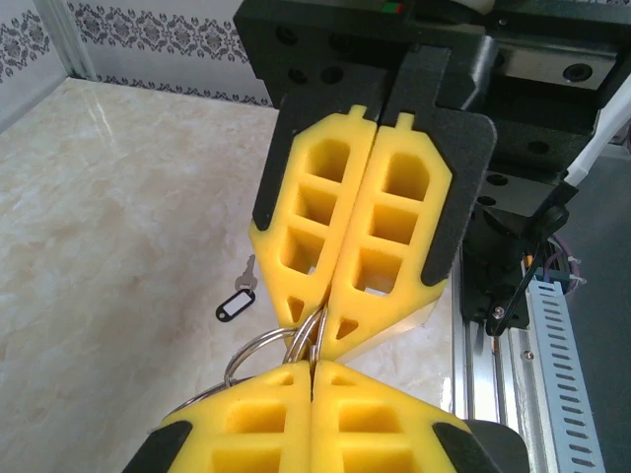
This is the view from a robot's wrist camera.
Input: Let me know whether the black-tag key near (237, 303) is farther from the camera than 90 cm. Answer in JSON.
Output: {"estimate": false}
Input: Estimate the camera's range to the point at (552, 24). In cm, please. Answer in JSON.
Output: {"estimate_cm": 9.1}
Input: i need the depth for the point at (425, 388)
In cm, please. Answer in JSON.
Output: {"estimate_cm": 37.7}
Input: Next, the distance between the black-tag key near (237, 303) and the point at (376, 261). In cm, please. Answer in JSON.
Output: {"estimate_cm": 35.2}
